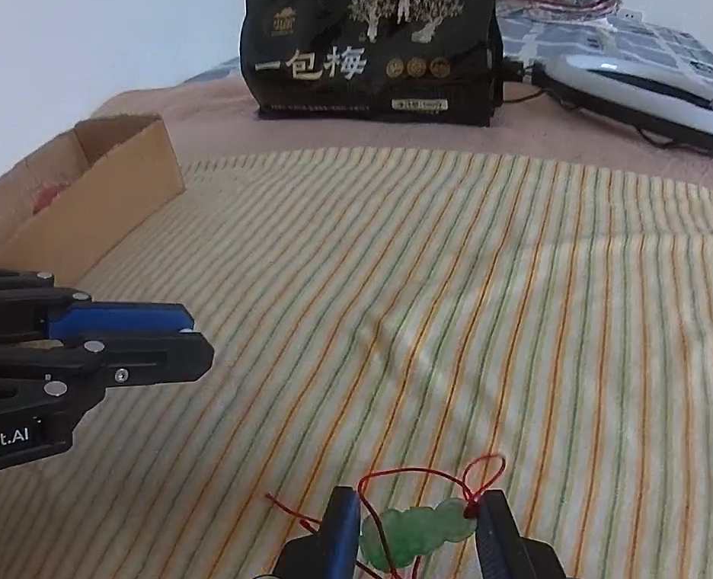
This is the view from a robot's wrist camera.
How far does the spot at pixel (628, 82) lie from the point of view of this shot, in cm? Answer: 44.9 centimeters
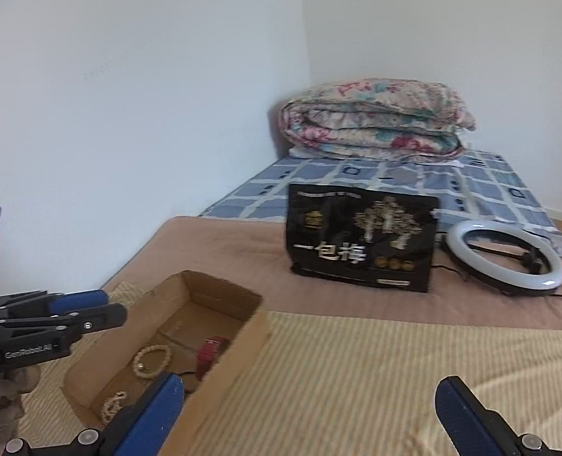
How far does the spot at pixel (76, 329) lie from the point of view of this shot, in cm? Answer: 16.8 centimeters
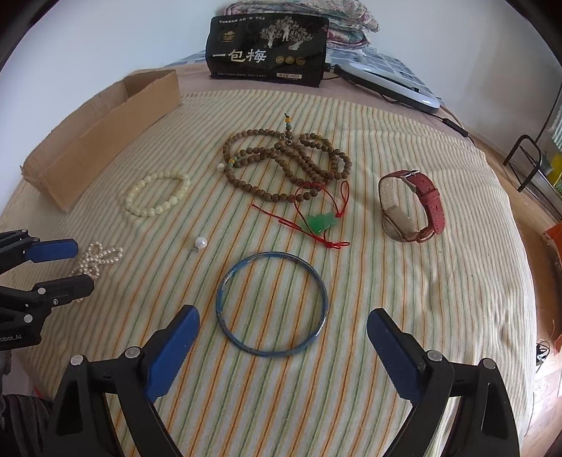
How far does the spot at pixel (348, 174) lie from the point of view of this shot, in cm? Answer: 19.3 centimeters
